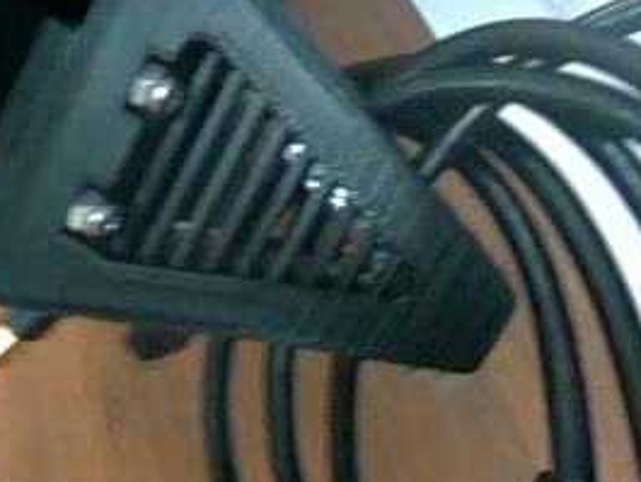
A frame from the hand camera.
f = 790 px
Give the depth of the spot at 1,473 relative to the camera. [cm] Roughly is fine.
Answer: 40 centimetres.
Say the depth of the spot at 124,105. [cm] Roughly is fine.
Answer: About 11 centimetres.
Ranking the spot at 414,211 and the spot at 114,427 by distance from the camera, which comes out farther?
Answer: The spot at 114,427 is the farther one.
